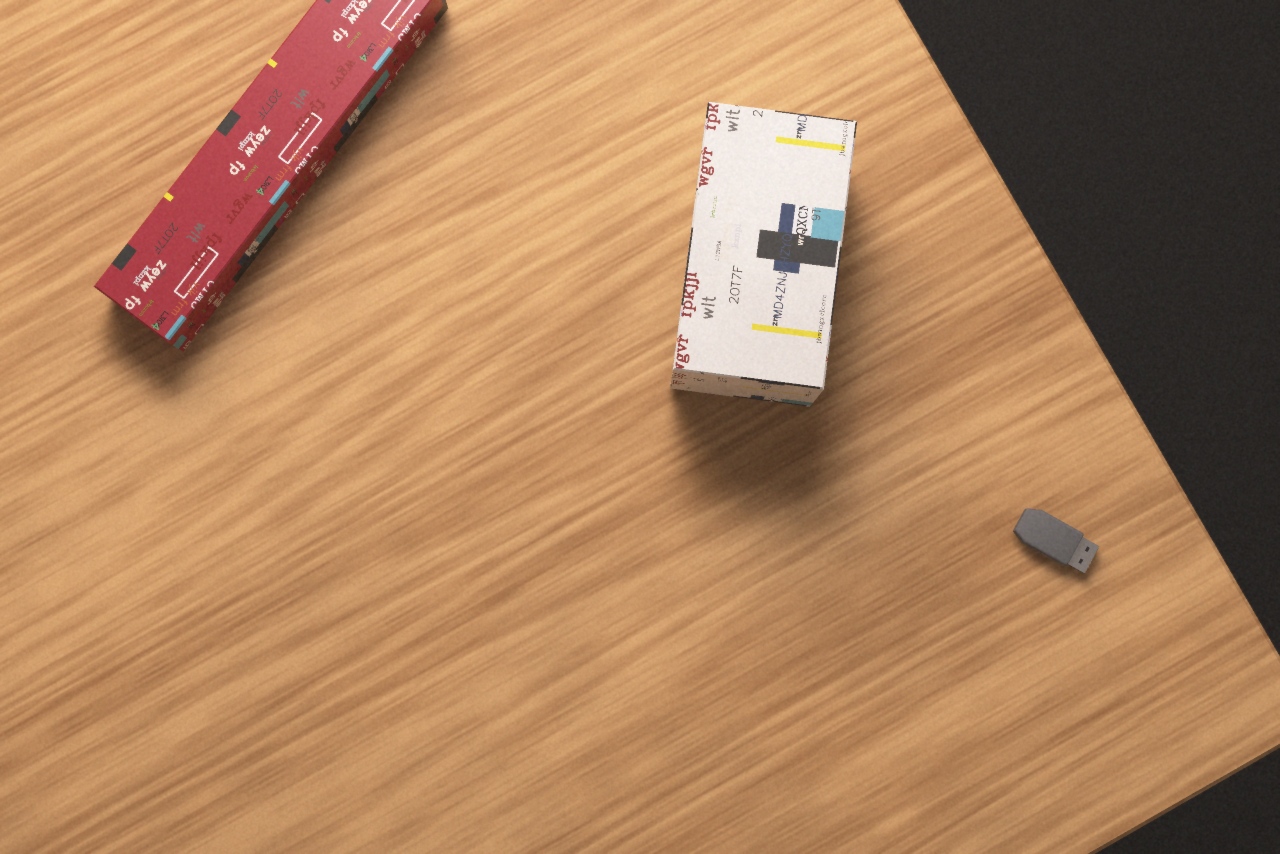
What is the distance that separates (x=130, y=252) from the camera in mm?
977

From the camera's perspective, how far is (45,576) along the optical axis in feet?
3.279

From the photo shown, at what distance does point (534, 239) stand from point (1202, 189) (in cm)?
108.2

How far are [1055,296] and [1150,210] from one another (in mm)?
972

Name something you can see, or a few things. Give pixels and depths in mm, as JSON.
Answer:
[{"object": "box", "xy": [763, 254], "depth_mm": 936}]

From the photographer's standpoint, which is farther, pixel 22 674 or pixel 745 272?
pixel 22 674

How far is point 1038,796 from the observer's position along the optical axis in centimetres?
99.2

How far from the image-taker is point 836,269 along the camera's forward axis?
935 mm

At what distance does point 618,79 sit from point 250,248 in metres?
0.186

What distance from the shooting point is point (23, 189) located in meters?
1.015

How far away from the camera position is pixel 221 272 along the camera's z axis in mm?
977

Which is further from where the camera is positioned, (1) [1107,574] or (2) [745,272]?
(1) [1107,574]

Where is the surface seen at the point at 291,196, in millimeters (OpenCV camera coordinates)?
(-157, -104, 996)

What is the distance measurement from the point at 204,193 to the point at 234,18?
9.6cm

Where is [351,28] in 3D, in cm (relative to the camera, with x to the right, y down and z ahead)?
(-12.9, -17.8, 98.6)

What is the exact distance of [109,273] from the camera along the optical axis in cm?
97.6

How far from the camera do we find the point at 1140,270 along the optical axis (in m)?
1.935
